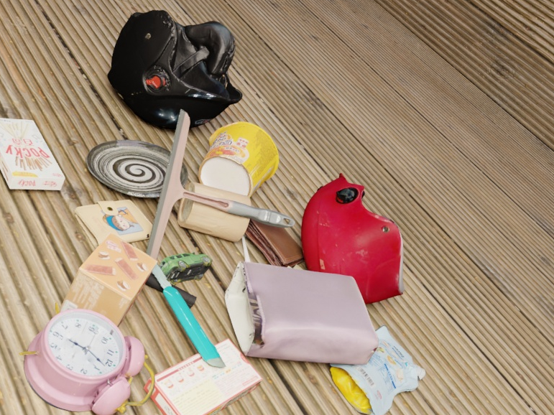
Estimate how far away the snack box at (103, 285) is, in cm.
87.0
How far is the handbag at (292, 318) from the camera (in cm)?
98.6
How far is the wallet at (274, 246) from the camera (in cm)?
118.1
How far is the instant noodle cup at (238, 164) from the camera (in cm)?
123.7
